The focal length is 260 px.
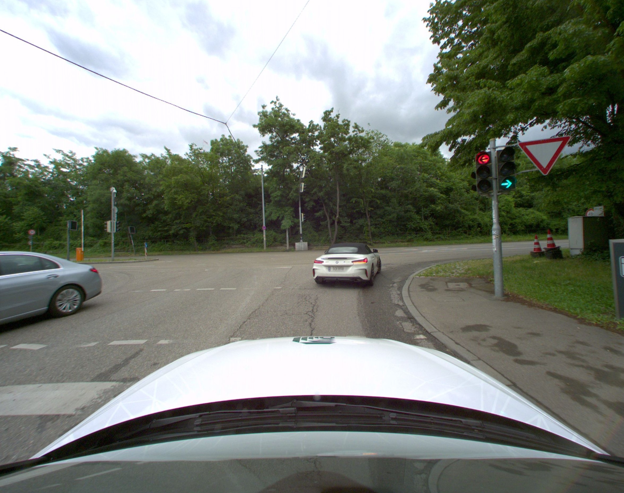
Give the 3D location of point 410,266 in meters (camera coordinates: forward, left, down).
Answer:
(12.11, -4.59, 0.92)

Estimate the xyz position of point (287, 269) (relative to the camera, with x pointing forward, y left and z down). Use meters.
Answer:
(12.38, 1.19, 1.09)

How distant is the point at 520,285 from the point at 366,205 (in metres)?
27.9

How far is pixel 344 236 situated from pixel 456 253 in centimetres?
1580

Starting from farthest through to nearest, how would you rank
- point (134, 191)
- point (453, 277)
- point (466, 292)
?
point (134, 191) > point (453, 277) > point (466, 292)

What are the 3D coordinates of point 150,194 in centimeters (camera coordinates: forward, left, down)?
(2948, 1870, -601)

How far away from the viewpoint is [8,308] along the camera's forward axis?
14.6 ft

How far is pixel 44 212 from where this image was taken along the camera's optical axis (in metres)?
34.0

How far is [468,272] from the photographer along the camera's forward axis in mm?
8994

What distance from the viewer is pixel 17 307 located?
4.58 meters

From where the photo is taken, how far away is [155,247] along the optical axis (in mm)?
31235

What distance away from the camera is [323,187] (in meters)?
30.2

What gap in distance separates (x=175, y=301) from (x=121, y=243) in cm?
3243

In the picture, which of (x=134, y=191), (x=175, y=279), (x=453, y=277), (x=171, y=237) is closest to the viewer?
(x=453, y=277)

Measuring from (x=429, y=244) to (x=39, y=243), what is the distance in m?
47.1

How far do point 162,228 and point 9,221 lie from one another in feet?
64.3

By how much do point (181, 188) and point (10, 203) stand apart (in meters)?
26.5

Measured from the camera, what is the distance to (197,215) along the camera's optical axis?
28751mm

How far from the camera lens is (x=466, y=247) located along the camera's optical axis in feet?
80.7

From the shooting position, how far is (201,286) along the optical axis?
8470 mm

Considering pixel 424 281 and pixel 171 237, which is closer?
pixel 424 281

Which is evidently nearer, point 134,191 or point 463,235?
point 134,191

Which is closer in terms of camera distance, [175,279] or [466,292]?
[466,292]
